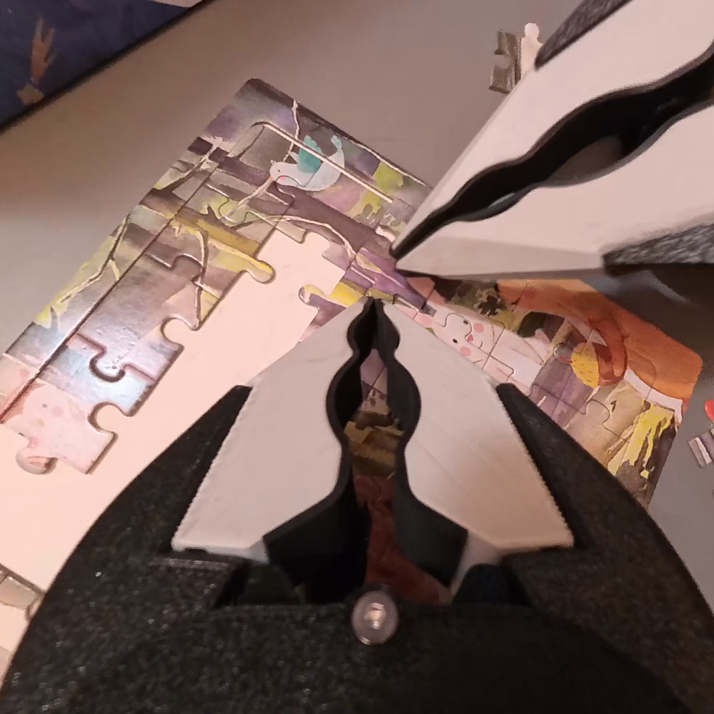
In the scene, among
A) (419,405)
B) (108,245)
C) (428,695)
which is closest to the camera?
(428,695)

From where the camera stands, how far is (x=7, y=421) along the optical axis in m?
0.139

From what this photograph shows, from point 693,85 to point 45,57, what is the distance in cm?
19.9

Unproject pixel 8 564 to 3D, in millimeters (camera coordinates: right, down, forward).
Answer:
(-101, 60, 132)

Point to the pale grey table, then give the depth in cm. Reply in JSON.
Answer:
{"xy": [368, 33], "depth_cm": 17.9}

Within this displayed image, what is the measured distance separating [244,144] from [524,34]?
14.0 cm

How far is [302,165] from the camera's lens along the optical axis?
0.164 meters

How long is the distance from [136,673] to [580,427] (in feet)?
0.496

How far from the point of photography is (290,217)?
160 millimetres

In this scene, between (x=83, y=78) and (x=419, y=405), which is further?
(x=83, y=78)

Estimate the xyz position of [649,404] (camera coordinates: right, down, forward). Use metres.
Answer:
(0.115, 0.018, 0.158)

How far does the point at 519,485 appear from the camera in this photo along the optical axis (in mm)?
72

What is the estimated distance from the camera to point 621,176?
0.094 metres

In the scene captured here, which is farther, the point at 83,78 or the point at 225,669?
the point at 83,78

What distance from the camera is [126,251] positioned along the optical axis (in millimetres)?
152

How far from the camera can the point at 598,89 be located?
9.8 centimetres

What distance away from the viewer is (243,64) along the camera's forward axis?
0.560 feet

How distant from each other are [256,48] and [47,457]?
0.171 m
